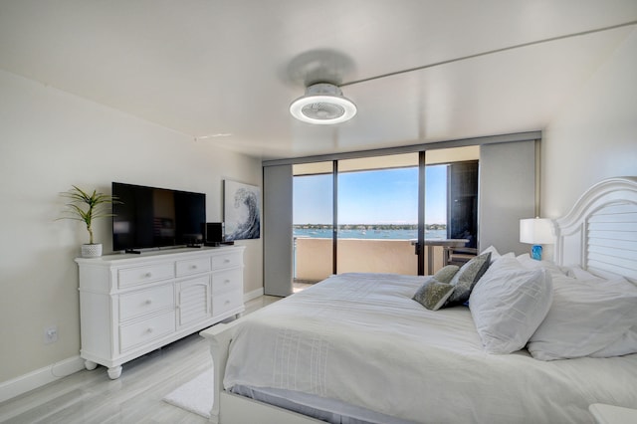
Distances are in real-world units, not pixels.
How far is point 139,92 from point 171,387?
2449 millimetres

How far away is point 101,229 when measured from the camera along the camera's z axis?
2.68 metres

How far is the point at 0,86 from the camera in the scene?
2057 mm

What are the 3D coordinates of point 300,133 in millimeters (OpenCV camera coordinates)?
(-232, -984, 3510)

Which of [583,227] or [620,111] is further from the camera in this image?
[583,227]

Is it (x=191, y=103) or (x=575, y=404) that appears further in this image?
(x=191, y=103)

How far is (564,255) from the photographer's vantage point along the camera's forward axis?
239 cm

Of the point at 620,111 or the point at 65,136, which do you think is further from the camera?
the point at 65,136

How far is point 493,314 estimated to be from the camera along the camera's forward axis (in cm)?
141

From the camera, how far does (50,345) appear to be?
2303mm

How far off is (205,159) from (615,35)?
4.03m

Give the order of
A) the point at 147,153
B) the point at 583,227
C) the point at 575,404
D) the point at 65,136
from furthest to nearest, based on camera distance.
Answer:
the point at 147,153, the point at 65,136, the point at 583,227, the point at 575,404

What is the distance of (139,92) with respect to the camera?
2367 mm

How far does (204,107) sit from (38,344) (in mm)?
2415

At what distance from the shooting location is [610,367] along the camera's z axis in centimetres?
113

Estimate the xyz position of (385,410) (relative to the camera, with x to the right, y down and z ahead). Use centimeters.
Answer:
(30, 88, 123)

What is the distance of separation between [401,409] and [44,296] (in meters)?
2.82

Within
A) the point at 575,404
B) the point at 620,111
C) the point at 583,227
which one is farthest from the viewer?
the point at 583,227

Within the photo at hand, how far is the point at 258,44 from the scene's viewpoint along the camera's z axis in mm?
1720

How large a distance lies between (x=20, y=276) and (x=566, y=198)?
183 inches

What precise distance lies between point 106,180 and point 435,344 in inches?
123

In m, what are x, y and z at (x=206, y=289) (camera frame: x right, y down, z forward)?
(-1.31, 0.90, 3.27)

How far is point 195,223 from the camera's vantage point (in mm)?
3537
